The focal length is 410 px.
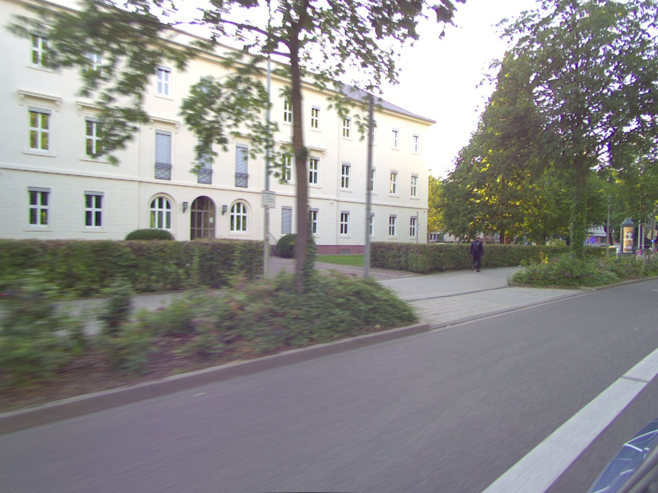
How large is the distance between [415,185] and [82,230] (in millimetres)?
30042

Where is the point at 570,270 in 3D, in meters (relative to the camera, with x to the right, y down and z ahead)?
(8.42, 0.82, 14.72)

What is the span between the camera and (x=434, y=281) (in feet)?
51.0

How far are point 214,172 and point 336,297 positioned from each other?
74.5 feet

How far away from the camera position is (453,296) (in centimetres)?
1162

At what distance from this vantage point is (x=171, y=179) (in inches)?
1010

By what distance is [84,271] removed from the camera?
902 centimetres

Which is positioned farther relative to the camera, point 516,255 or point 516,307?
point 516,255

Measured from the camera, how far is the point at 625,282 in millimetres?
16241

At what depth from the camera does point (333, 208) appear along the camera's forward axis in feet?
113

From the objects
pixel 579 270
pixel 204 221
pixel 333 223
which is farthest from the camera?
pixel 333 223

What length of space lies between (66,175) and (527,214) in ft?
94.3

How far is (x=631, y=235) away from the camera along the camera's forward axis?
57.4 metres

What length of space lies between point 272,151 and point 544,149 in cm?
1176

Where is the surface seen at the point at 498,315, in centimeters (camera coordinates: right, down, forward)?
(354, 139, 874)

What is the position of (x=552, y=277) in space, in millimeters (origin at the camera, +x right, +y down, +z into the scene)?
(7967, 1058, 15023)

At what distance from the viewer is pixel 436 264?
19002 mm

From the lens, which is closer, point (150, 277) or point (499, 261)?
point (150, 277)

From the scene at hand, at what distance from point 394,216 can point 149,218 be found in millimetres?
23172

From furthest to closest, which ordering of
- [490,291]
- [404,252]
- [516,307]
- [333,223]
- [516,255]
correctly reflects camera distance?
[333,223], [516,255], [404,252], [490,291], [516,307]

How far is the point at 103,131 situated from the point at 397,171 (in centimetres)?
3555

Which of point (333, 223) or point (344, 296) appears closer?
point (344, 296)

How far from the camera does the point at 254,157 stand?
998 cm
